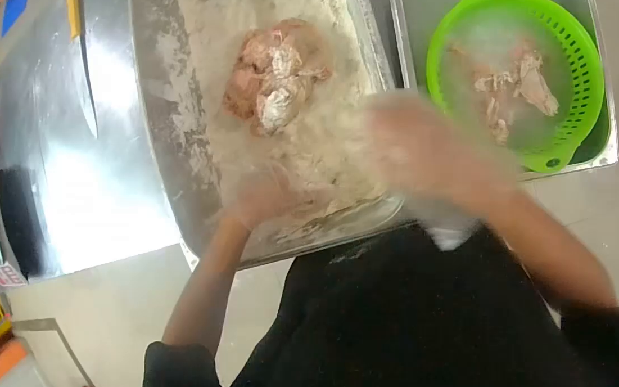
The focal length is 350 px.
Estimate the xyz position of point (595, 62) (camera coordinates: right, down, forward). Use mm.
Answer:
(337, -165, 290)

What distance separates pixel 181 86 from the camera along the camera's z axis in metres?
0.500

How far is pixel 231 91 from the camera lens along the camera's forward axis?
51.8 cm

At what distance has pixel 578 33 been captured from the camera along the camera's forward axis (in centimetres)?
29.4

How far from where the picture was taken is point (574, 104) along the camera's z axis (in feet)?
1.127

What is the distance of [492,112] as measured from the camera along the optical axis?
1.255ft

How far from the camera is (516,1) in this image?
0.326 meters

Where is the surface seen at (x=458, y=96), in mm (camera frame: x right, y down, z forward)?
(183, -124, 393)

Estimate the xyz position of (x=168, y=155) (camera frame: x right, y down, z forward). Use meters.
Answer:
(-0.199, -0.049, 0.447)

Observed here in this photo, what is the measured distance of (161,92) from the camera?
458mm

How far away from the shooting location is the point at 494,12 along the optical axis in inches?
13.55

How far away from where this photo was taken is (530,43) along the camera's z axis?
1.133ft
